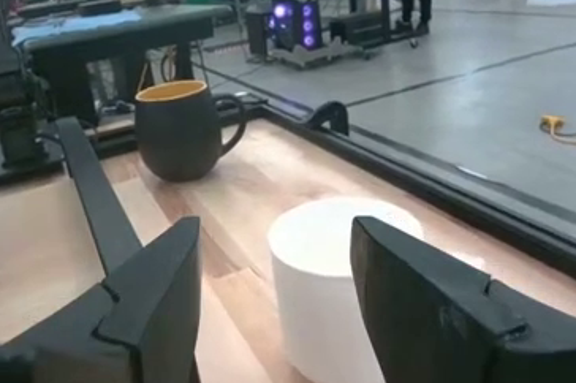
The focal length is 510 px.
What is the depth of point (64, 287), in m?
0.44
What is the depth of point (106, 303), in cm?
6.8
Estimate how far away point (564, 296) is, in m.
0.36
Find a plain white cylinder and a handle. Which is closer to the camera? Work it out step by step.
Plain white cylinder: pixel (328, 348), depth ≈ 29.2 cm
Handle: pixel (233, 141), depth ≈ 69.4 cm
Comparison: 29.2 < 69.4
Closer: plain white cylinder
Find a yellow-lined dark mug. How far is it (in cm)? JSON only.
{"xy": [181, 144], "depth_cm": 59.9}
